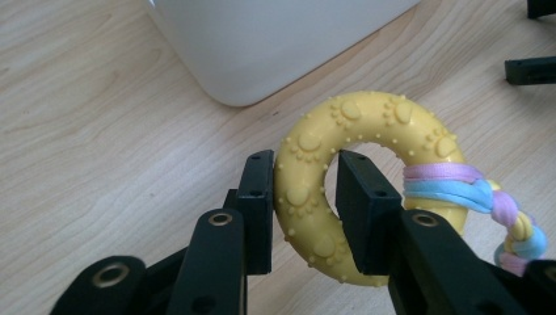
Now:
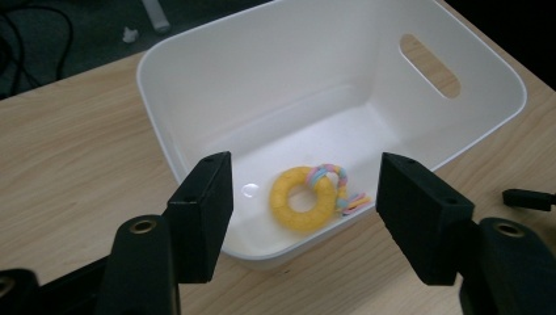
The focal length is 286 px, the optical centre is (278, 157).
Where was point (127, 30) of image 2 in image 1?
out of view
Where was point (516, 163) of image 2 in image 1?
out of view
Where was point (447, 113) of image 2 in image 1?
out of view
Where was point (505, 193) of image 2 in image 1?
[532, 2]
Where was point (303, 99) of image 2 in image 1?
out of view
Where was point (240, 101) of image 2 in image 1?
out of view
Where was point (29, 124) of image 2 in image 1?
out of view
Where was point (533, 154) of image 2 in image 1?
out of view
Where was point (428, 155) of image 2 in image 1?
out of view
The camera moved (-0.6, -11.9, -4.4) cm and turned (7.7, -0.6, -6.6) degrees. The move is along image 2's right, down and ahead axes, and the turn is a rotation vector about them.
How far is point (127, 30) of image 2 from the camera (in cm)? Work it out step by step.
Same point in image 1: out of view, so can't triangulate
Depth ~ 126.5 cm
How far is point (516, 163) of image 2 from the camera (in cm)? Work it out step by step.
Same point in image 1: out of view, so can't triangulate
Depth ~ 35.4 cm
